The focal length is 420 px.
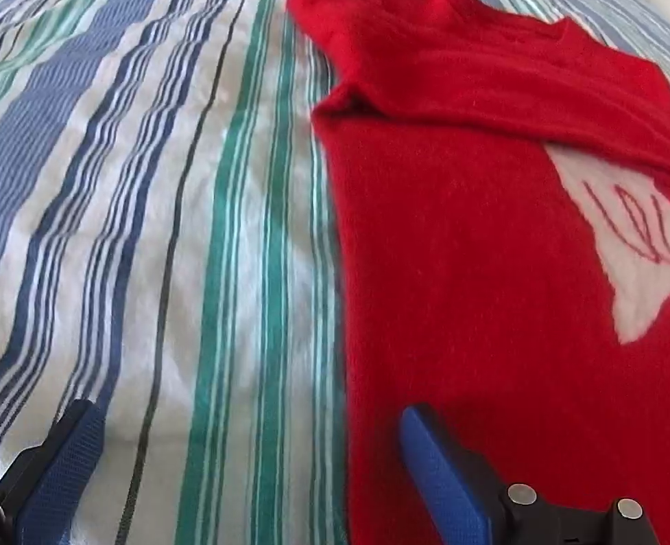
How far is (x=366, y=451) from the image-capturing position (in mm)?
103

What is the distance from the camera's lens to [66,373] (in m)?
0.109

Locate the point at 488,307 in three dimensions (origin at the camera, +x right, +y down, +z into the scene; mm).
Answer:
(52, 11, 136)

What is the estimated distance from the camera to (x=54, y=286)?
0.124 m

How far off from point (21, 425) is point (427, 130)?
19.6 cm

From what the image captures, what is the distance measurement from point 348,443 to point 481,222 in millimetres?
97

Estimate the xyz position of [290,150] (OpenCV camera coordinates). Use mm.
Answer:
(-17, -50, 168)

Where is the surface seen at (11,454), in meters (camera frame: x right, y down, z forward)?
(-0.089, 0.052, 0.086)

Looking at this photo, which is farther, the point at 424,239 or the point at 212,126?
the point at 212,126

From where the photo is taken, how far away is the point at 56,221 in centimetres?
13.8

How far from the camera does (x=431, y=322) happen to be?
0.131 meters

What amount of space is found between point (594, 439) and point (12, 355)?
0.195m

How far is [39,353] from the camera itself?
4.35 inches

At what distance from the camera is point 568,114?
21.4 centimetres

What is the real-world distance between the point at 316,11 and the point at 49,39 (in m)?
0.204

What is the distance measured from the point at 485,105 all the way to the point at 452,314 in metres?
0.126

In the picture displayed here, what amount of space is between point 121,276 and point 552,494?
15.7 centimetres

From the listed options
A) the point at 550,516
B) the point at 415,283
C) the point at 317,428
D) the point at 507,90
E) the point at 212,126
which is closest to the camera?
the point at 550,516

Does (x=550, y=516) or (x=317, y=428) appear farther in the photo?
(x=317, y=428)

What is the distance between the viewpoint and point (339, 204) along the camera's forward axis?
0.151 metres

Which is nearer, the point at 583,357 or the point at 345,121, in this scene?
the point at 583,357

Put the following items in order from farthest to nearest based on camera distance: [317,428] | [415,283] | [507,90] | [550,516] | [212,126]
1. [507,90]
2. [212,126]
3. [415,283]
4. [317,428]
5. [550,516]

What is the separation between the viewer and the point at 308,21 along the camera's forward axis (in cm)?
22.8
